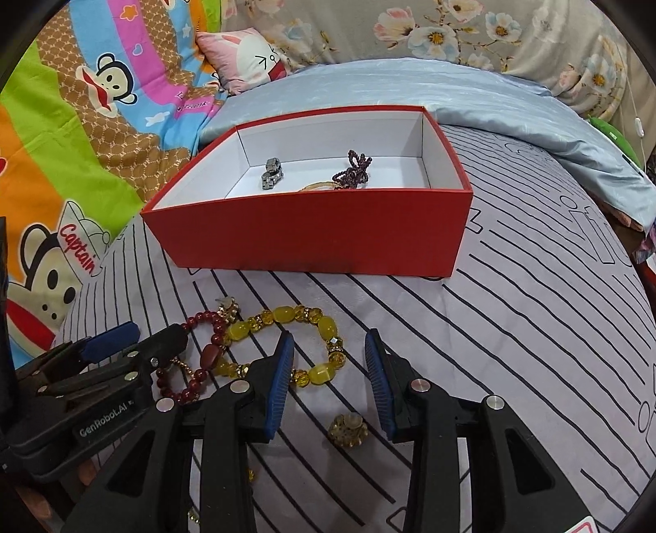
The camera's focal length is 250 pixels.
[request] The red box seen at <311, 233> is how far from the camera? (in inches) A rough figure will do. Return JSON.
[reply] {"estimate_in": 6}
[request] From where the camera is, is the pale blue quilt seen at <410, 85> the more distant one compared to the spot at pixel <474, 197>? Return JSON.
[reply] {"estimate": true}
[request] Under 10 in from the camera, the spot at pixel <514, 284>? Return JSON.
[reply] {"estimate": true}
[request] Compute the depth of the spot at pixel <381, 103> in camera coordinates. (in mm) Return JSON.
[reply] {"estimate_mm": 337}
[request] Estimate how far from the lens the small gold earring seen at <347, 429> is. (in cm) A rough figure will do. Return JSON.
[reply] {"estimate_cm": 11}
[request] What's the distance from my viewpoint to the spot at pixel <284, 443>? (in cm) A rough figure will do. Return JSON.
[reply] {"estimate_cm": 11}
